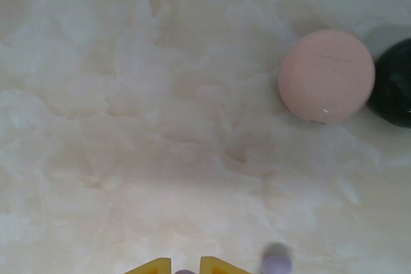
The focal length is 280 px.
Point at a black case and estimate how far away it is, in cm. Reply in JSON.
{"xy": [394, 82], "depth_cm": 14.4}
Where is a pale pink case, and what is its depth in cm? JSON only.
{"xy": [326, 76], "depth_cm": 14.4}
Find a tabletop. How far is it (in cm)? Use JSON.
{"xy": [98, 135], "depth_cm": 16.5}
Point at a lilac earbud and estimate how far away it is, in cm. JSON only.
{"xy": [276, 265], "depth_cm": 15.4}
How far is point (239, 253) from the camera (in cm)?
16.3
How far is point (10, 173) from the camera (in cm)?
16.6
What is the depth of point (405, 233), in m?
0.16
